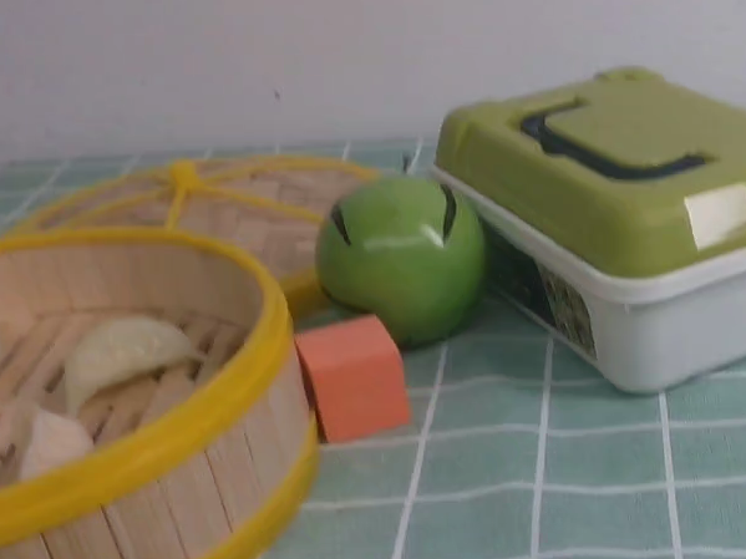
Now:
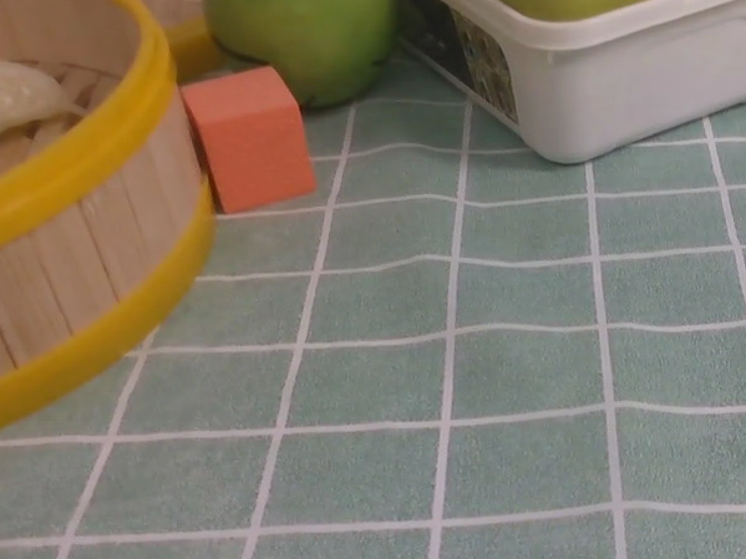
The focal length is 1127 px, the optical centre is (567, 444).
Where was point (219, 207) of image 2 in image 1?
[323, 439]
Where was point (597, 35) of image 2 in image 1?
[669, 289]
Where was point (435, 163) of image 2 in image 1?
[520, 395]
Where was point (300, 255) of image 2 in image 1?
[396, 483]
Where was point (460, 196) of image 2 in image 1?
[543, 425]
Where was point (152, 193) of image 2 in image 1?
[266, 433]
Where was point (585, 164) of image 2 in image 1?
[659, 395]
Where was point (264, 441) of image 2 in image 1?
out of view
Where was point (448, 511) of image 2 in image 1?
out of view
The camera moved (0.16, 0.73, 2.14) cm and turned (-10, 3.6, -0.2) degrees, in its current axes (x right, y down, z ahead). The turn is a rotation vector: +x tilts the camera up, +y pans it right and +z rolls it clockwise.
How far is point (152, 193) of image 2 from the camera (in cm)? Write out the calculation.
In image 1: (266, 433)
Lens distortion: small
With the camera's turn undone = (266, 433) rotated by (10, -3.6, 0.2) degrees = (183, 230)
Disparity in y = 230 - 193 = 37 px
Pixels from centre = 230 - 444 = -214 px
Depth = (focal length * move down - pixels from centre * move ahead) / disparity = (1127 * 0.73 - (-214) * 2.14) / 37 = (822.71 - (-457.96)) / 37 = 1280.67 / 37 = 34.6 cm
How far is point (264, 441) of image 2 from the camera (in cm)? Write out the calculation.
In image 1: out of view, so can't triangulate
Depth by eye ~ 32.0 cm
